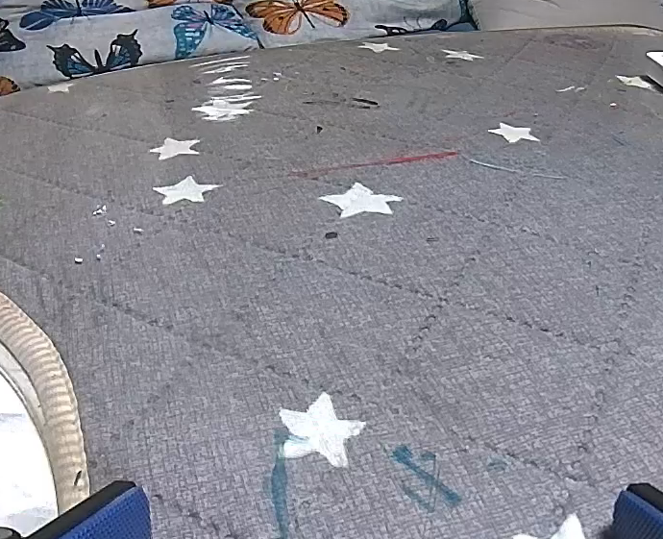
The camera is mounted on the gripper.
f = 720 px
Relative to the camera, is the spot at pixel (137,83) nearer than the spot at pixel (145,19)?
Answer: yep
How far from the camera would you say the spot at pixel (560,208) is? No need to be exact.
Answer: Maybe 1 ft.
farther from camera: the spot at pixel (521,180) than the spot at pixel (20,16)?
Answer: nope
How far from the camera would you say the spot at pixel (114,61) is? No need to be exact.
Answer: I'd estimate 5 ft.
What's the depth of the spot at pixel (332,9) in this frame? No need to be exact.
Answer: 5 ft or so.
